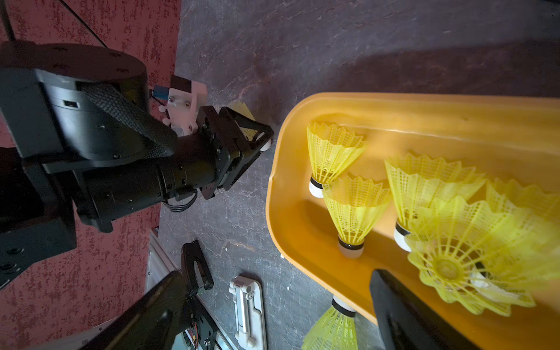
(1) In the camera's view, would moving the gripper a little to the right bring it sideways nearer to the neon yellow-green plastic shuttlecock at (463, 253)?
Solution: yes
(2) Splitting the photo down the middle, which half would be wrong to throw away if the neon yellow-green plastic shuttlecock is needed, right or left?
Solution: right
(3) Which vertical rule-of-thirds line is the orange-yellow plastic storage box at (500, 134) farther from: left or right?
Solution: left
